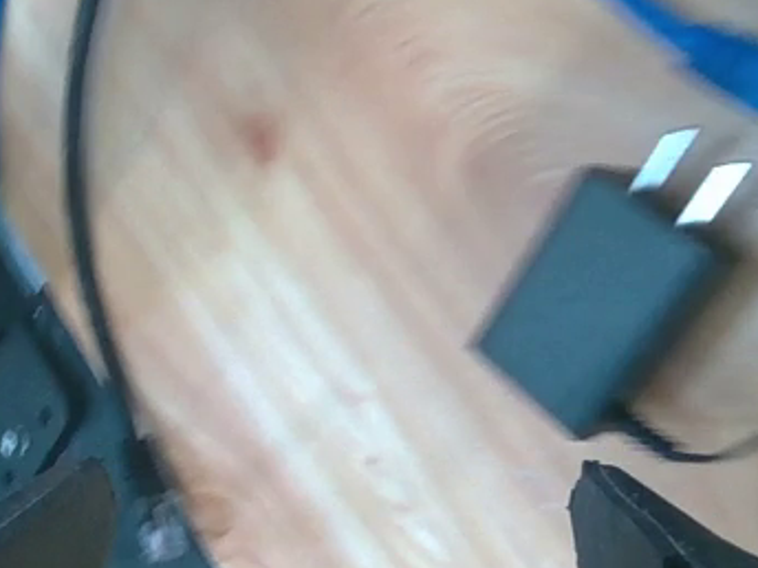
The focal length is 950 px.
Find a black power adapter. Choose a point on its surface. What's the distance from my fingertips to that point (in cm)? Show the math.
Where the fingertips would meet: at (329, 486), depth ~ 14.9 cm
Black power adapter: at (626, 267), depth ~ 19.3 cm
Ahead = object depth - fingertip depth = 19.3 - 14.9 = 4.4 cm
Right of the fingertips ~ 5.9 cm
Down from the fingertips ~ -3.9 cm
Distance = sqrt(ahead**2 + right**2 + down**2) = sqrt(4.4**2 + 5.9**2 + (-3.9)**2) = 8.3 cm
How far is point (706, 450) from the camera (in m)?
0.210
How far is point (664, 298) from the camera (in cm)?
19.0
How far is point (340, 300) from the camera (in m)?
0.270
